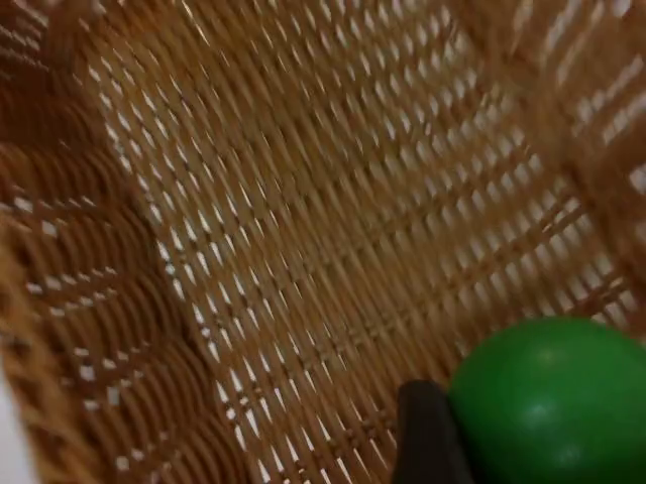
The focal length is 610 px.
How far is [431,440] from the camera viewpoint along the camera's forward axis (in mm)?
89

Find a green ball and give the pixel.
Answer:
(550, 404)

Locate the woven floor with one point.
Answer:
(304, 202)

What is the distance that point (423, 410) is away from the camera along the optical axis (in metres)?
0.10
